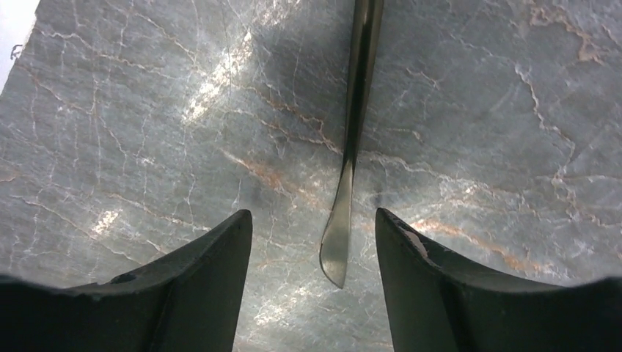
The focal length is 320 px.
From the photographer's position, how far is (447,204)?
14.9 centimetres

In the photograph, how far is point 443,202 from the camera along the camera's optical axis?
14.9 centimetres

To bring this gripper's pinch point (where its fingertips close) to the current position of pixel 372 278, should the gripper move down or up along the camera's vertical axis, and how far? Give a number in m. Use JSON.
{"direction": "down", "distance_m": 0.039}

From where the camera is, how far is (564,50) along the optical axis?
0.11 meters

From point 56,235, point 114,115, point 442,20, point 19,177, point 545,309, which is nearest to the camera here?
point 545,309

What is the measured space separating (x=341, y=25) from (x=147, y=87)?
0.266 ft

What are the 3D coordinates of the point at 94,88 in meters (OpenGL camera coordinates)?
(-0.092, 0.037, -0.130)

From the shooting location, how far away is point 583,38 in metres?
0.11

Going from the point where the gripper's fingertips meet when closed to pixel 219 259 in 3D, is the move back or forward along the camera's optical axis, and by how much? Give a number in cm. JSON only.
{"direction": "back", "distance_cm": 4.9}

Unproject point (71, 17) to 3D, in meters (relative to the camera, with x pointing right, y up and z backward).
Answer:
(-0.090, 0.059, -0.116)

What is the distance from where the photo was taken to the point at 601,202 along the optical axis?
0.471 ft

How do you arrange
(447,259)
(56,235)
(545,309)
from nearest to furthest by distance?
(545,309)
(447,259)
(56,235)

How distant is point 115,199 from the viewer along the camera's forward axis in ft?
0.53

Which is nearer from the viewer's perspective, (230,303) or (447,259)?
(447,259)

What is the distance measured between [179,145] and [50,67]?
0.06 meters

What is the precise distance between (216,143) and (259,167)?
0.070 ft

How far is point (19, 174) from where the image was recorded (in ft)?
0.51

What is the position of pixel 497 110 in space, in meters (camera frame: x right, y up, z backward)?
(0.071, 0.026, -0.124)

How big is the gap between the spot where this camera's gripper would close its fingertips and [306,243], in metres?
0.03

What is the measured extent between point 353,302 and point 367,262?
0.04m

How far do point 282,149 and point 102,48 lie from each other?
3.13 inches

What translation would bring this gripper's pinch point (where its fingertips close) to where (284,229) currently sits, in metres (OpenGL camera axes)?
(-0.014, -0.008, -0.015)

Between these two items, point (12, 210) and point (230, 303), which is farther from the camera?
point (12, 210)

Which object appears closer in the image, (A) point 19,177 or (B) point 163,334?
(B) point 163,334

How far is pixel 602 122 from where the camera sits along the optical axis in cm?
12.4

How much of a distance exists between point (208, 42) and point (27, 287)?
0.333 feet

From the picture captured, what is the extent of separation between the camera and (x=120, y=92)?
130 mm
